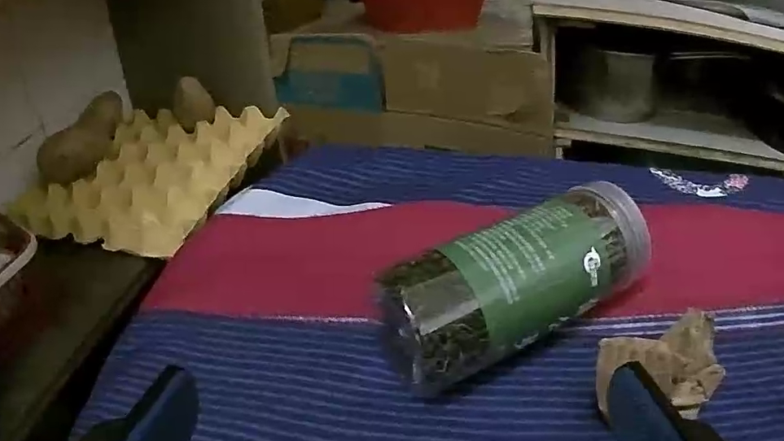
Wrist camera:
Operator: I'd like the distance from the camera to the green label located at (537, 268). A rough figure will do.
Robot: Approx. 20 cm.
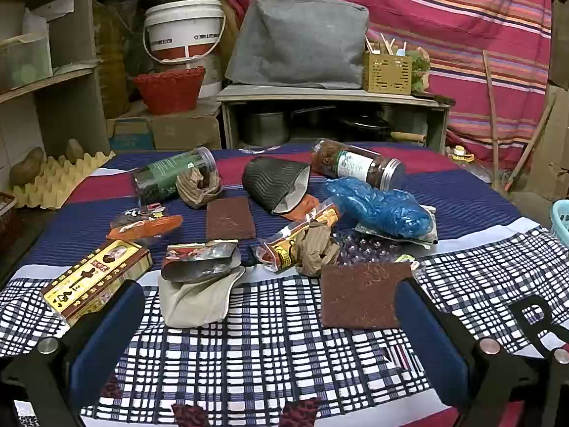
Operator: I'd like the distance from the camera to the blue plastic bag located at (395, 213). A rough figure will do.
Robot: Approx. 29 cm.
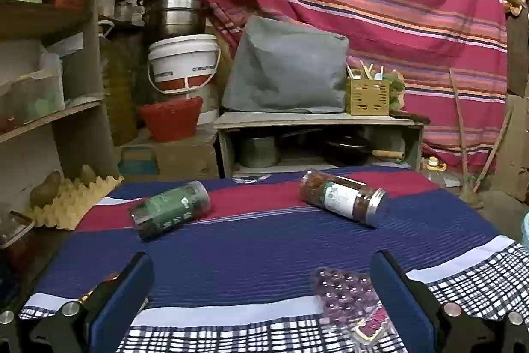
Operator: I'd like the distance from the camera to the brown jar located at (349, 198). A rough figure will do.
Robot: Approx. 38 cm.
